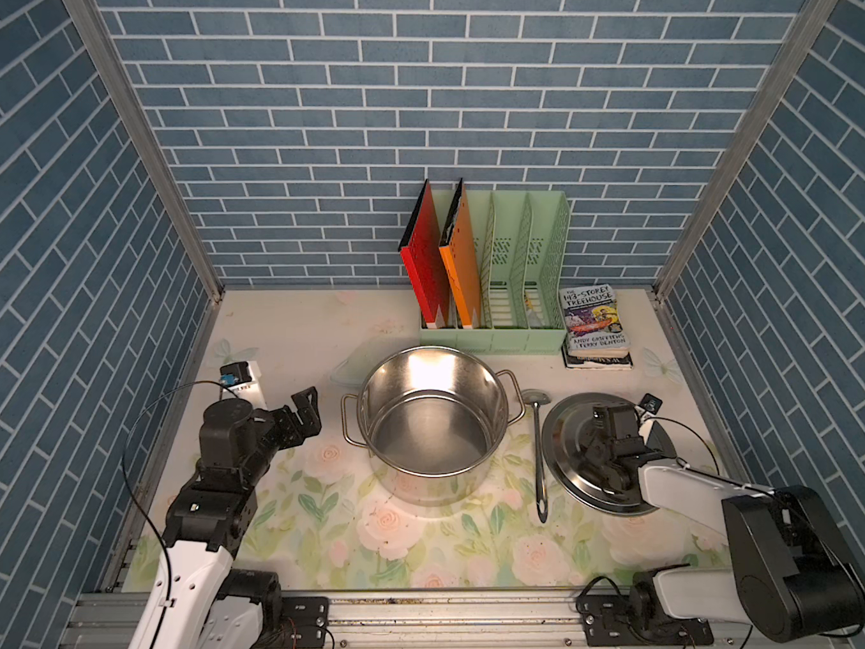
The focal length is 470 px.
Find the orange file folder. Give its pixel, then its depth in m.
(456, 244), 0.905 m
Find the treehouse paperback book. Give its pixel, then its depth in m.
(594, 329), 1.086 m
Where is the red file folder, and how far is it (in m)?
(420, 246), 0.902 m
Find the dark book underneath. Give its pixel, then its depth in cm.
(625, 359), 106.8 cm
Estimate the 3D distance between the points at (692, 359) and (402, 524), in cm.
81.4
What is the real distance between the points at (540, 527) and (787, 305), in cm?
60.4
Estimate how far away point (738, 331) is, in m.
0.990
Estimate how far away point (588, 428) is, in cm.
88.9
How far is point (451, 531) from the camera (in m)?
0.845
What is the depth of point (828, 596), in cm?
42.9
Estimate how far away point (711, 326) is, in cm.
107.3
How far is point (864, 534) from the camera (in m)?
0.712
